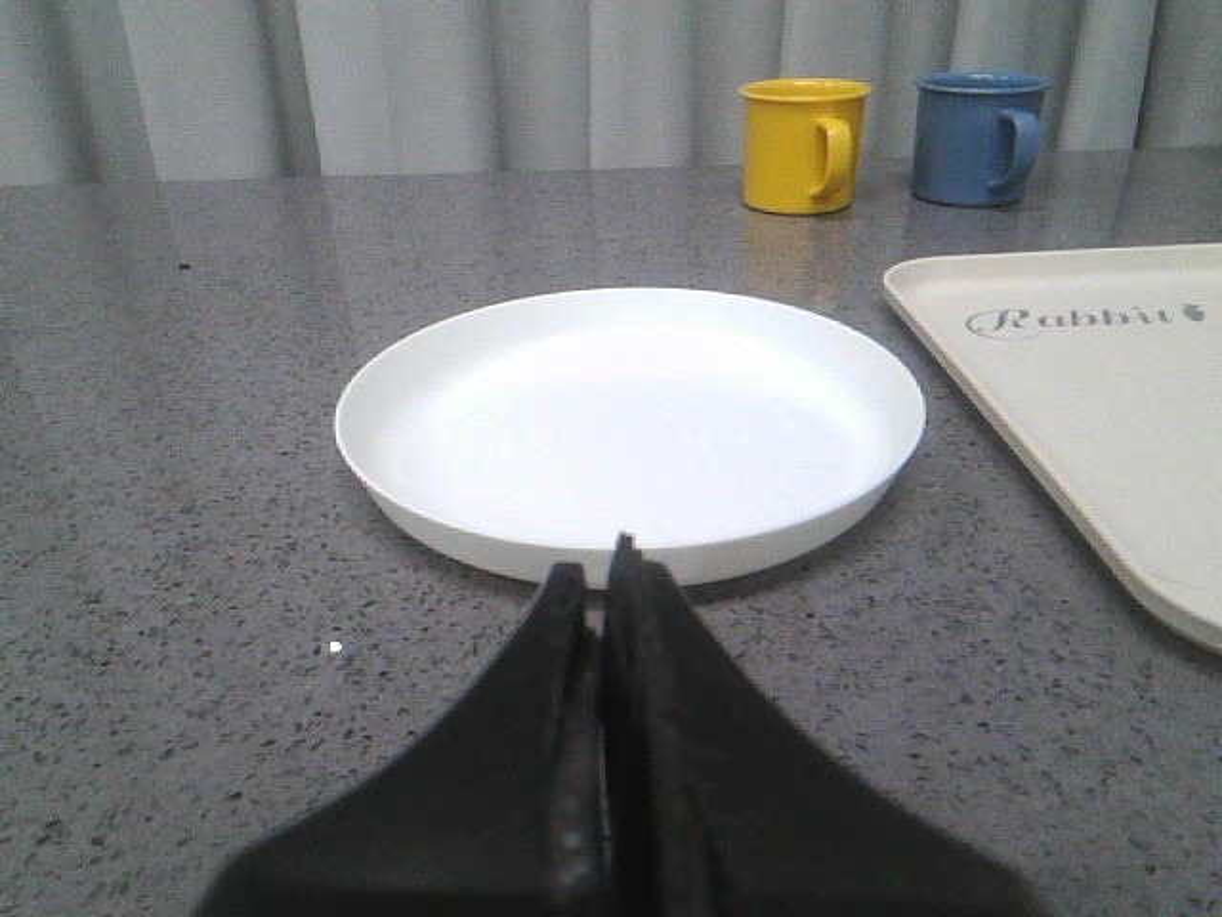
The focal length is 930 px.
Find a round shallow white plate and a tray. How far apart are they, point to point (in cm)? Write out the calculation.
Round shallow white plate: at (718, 428), depth ≈ 31.5 cm
Tray: at (1083, 352), depth ≈ 35.4 cm
Gap in the image plane ≈ 14.4 cm
Depth gap = 35.4 - 31.5 = 3.9 cm
Straight-line distance = √(gap in the image plane² + depth gap²) = √(14.4² + 3.9²) = 14.9 cm
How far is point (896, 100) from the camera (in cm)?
69.0
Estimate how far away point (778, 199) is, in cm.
56.0
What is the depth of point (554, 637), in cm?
9.9
